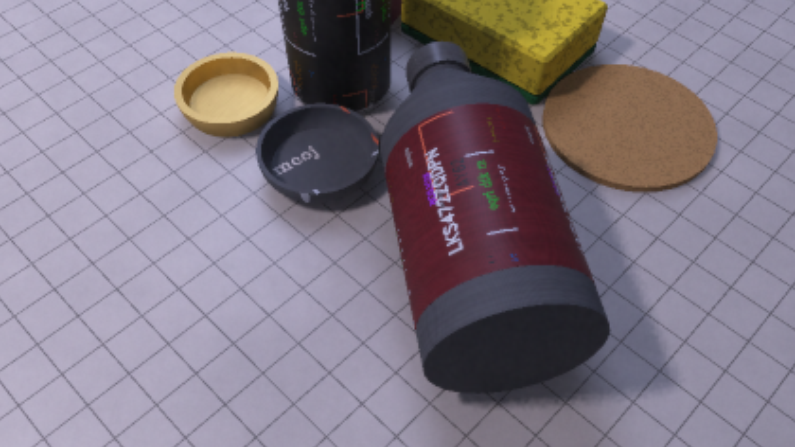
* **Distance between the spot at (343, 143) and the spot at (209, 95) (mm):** 79 millimeters
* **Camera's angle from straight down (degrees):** 38°
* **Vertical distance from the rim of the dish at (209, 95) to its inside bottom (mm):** 9 millimeters
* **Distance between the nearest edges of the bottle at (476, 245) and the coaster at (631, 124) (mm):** 33 millimeters
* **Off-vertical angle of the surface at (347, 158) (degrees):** 90°
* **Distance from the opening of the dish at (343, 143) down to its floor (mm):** 11 millimeters
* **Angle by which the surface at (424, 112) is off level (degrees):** 32°
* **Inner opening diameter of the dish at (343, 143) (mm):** 53 millimeters
